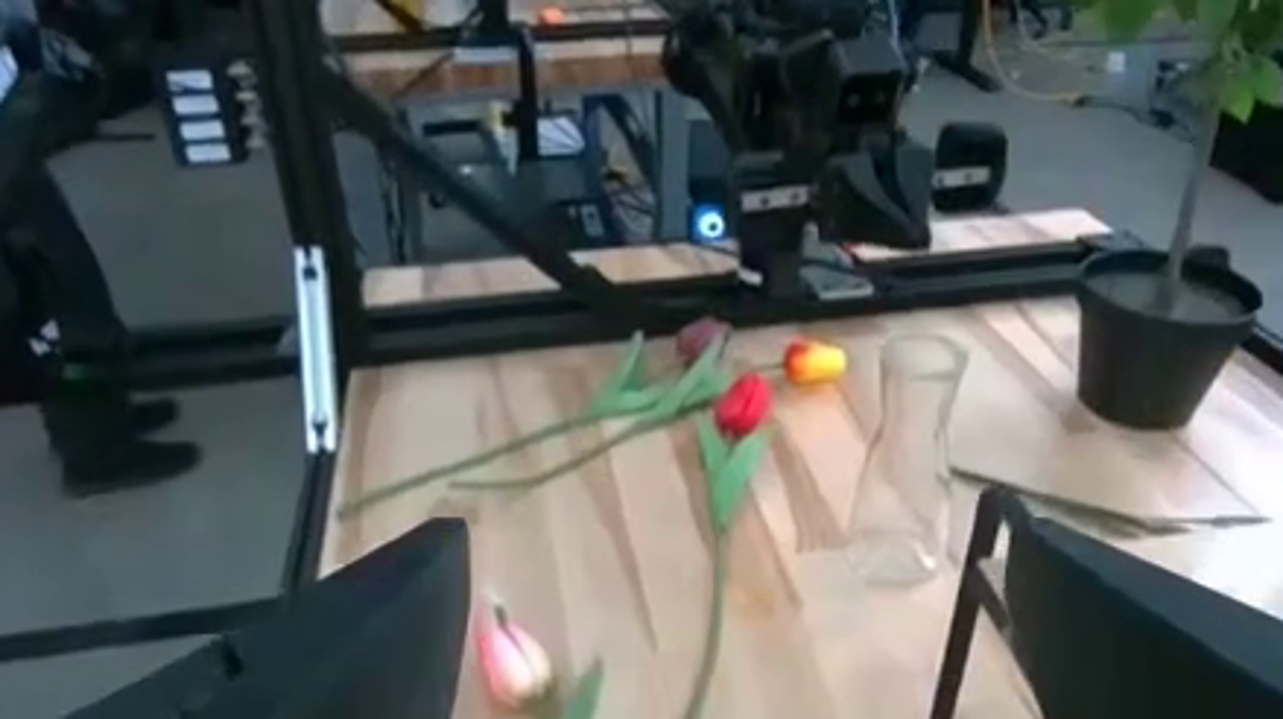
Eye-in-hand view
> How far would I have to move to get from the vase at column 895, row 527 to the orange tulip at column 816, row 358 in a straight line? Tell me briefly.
Just about 0.211 m.
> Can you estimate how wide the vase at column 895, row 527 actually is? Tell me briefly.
Probably around 0.046 m.
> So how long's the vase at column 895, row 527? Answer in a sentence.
My estimate is 0.149 m.
